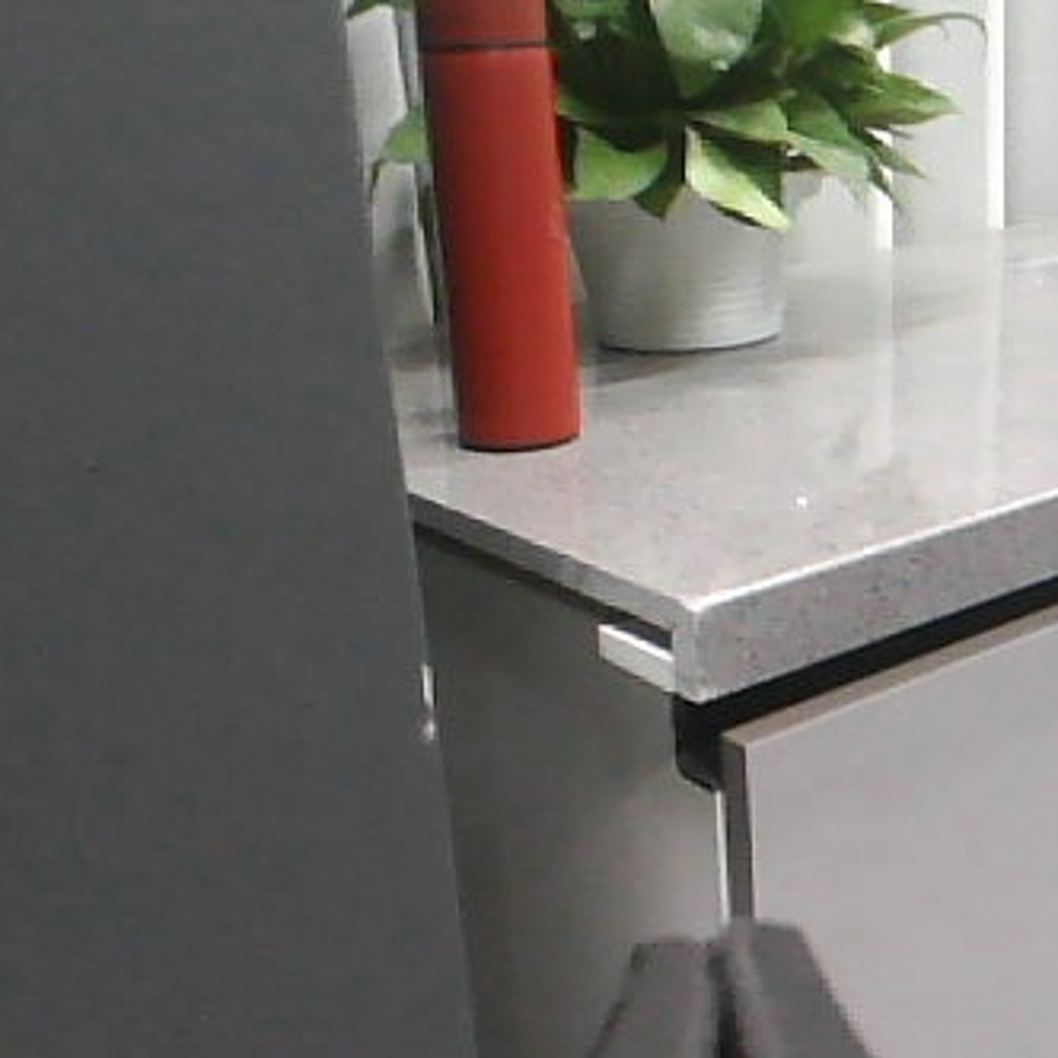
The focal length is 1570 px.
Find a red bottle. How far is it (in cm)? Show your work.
Position in the image: (498, 208)
Edges: (437, 221), (564, 210)
Size in the image = √((564 − 437)² + (221 − 210)²) = 127 px
True size ≈ 6.9 cm
Distance from the camera = focal length × true size / size in the image = 1570 × 6.9 / 127 = 85.3 cm
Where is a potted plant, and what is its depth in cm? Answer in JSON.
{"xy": [696, 65], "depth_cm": 100.4}
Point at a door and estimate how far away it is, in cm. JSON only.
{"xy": [43, 638], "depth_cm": 40.0}
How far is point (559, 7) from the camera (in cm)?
101.9
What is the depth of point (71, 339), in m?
0.386
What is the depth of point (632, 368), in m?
1.068
